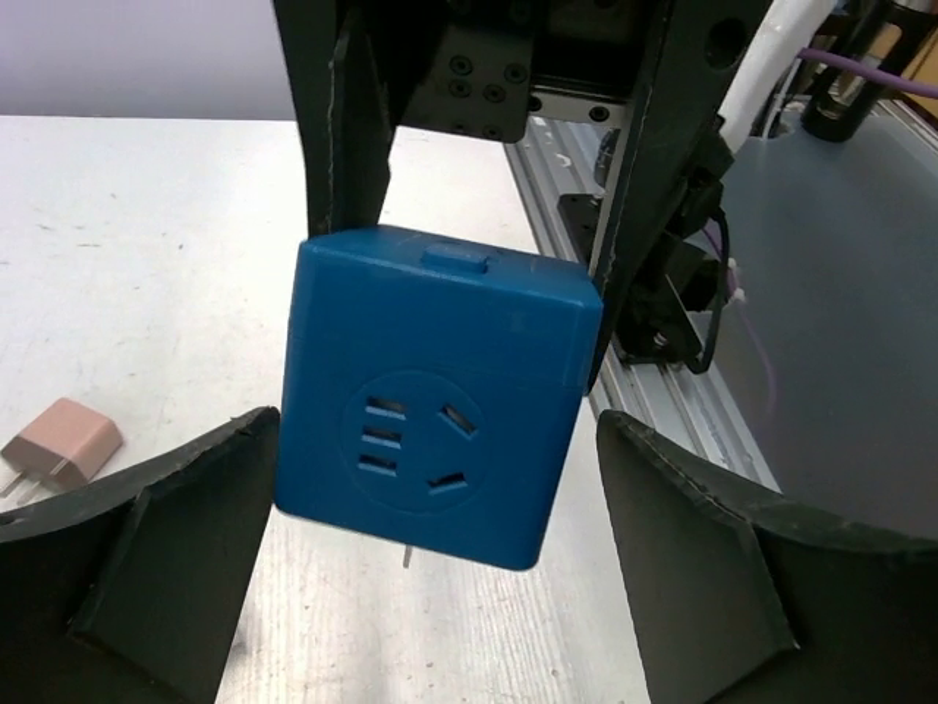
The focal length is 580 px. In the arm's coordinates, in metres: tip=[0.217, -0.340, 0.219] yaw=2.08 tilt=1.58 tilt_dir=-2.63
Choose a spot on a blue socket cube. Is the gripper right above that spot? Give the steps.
Blue socket cube: at (441, 351)
Where the gripper would land: (437, 422)
Error right in the image: about -0.002 m
Error up in the image: about -0.012 m, ignoring height (the point only appears above the landing spot because of the viewpoint)
Image right, in the arm's axes = (cos(yaw), sin(yaw)) = (cos(2.08), sin(2.08)) = (-0.487, 0.873)
Image up, in the arm's axes = (-sin(yaw), cos(yaw)) = (-0.873, -0.487)
Move = error right * image right + error up * image up = -0.002 * (-0.487, 0.873) + (-0.012) * (-0.873, -0.487) = (0.011, 0.004) m
New position = tip + move = (0.217, -0.340) + (0.011, 0.004) = (0.228, -0.336) m
Length of the move = sqrt(0.011^2 + 0.004^2) = 0.012 m
Lined up (within 0.02 m)? 0.012 < 0.02, so yes
